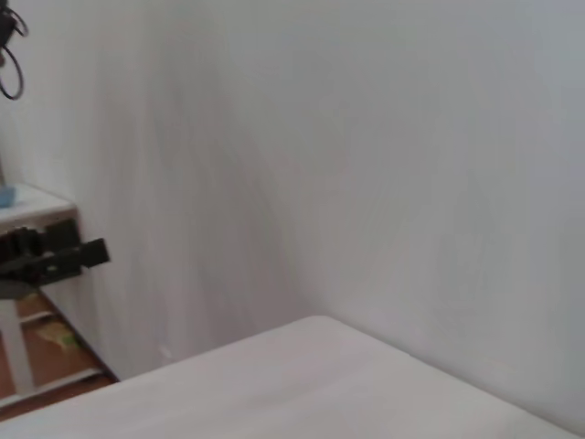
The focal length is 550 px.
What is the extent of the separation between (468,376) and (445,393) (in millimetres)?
39

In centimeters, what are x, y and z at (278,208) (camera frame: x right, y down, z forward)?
(-3.2, -1.8, 85.5)

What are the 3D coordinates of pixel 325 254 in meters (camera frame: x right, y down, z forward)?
(0.038, 0.048, 0.776)

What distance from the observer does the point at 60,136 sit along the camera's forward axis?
71.84 inches

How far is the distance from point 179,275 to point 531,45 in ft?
3.07

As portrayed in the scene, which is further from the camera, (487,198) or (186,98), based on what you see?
(186,98)

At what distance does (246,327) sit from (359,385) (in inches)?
17.55

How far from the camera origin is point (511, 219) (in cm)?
52.1

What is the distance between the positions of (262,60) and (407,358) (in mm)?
462

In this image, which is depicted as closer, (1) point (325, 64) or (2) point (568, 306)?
(2) point (568, 306)

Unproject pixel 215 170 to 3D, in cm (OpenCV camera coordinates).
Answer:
(-15.2, -9.2, 100.6)

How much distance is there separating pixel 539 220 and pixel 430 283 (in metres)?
0.16

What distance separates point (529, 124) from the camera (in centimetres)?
48.7

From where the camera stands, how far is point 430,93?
0.57 meters

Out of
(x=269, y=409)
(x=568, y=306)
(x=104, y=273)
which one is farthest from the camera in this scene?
(x=104, y=273)

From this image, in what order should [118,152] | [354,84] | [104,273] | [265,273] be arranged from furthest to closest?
[104,273], [118,152], [265,273], [354,84]

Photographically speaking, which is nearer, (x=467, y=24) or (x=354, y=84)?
(x=467, y=24)

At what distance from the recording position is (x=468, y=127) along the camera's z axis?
0.54m

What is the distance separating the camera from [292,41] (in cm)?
74.4

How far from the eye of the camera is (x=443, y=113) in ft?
1.84

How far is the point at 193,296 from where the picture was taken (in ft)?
3.94

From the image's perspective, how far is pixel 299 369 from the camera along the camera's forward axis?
2.142 feet

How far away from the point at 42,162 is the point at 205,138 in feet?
4.44
